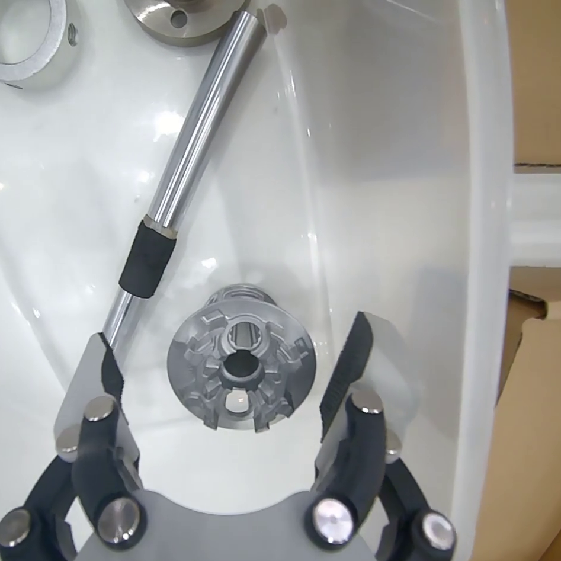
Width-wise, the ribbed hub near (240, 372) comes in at two inches.
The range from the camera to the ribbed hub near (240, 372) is four inches.
